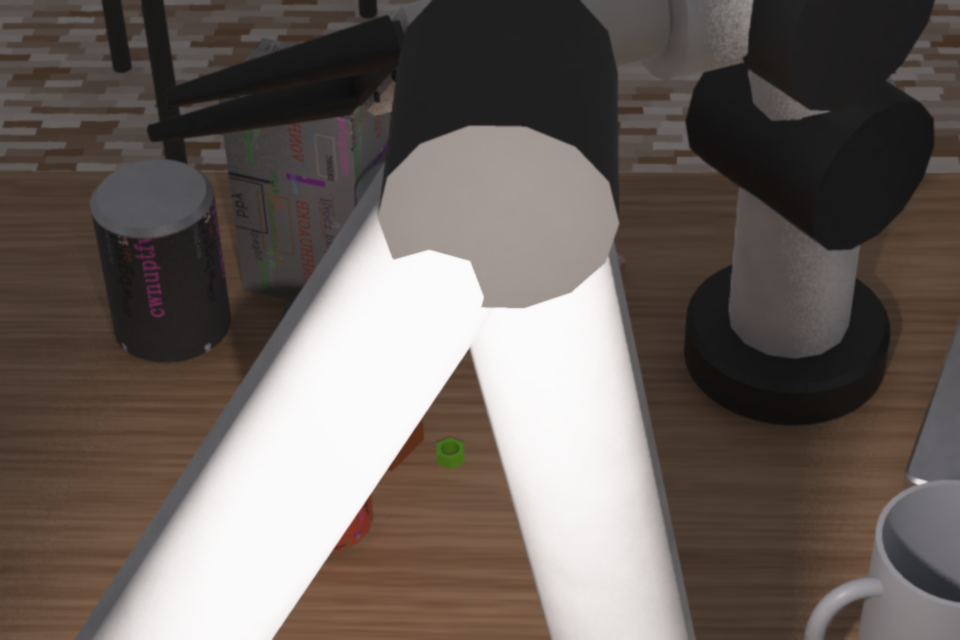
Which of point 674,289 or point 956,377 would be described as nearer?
point 956,377

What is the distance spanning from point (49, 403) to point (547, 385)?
0.656 metres

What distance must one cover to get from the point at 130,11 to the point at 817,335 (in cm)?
208.7

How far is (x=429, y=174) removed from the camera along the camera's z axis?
1.910 ft

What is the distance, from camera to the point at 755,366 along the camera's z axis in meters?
1.204

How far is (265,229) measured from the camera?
4.176ft

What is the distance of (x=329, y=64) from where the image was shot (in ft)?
2.673

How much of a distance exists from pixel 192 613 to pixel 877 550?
0.476m

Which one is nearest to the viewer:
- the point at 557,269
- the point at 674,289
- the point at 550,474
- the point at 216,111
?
the point at 557,269

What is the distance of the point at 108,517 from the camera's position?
1.172 metres

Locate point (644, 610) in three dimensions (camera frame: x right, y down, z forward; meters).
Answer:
(0.059, 0.105, 0.732)

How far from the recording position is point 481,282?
609 mm

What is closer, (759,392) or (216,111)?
(216,111)

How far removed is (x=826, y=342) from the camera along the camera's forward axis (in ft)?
3.961

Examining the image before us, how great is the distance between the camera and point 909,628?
1.005 m

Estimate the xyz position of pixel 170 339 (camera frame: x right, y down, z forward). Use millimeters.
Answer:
(-190, 12, 1248)

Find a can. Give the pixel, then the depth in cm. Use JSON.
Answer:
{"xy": [162, 260], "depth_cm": 120.5}

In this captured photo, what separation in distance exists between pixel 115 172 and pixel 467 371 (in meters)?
0.247
